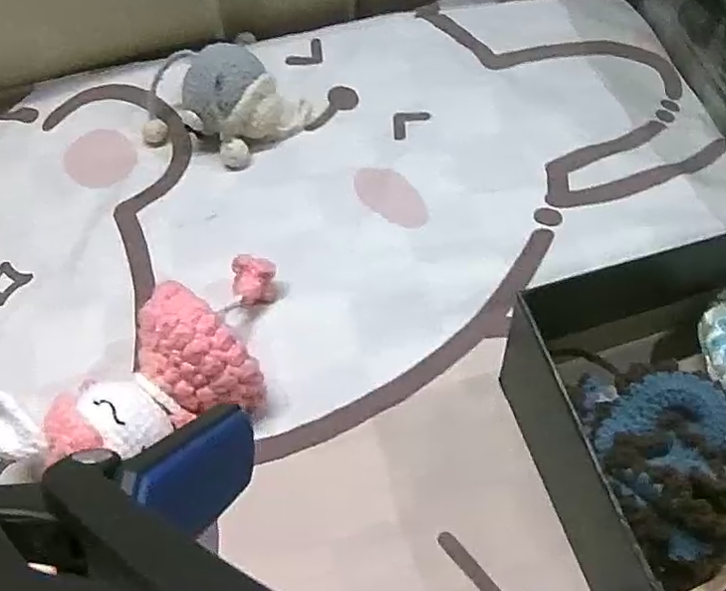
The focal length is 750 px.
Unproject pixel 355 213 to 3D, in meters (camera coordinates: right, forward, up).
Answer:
(-0.004, 0.359, 0.038)

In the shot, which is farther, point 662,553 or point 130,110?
point 130,110

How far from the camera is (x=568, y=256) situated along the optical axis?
0.343 meters

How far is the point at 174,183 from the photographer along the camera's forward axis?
370mm

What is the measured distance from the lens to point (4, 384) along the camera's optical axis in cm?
32.5

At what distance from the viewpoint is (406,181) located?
1.203 feet

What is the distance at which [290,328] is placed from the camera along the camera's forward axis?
12.98 inches

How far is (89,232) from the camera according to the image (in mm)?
360

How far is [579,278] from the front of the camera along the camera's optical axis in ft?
0.863

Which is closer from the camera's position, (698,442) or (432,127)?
(698,442)

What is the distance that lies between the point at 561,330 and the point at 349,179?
0.442ft

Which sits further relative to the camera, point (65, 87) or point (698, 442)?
point (65, 87)

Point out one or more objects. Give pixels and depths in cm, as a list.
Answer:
- black box (530,339): 26.0 cm
- printed mat (341,130): 38.4 cm
- pink crochet doll (151,379): 28.8 cm
- grey crochet toy (231,95): 35.7 cm

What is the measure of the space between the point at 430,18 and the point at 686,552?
12.84 inches

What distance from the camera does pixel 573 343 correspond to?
300 millimetres

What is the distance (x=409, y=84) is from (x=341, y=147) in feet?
0.188

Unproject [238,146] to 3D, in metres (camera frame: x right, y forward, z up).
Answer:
(-0.063, 0.369, 0.073)

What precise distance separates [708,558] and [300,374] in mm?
178
